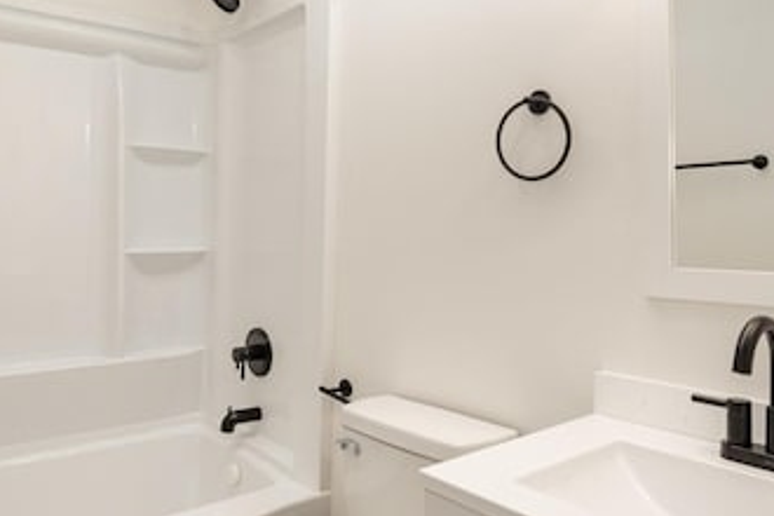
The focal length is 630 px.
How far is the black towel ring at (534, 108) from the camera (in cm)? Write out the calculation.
Edges: (534, 90), (534, 182)
Physical size ≈ 19.7 cm
Size in pixels = 182 - 90 = 92 px
Distance = focal length · physical size / size in pixels = 630 · 19.7 / 92 = 134.9 cm
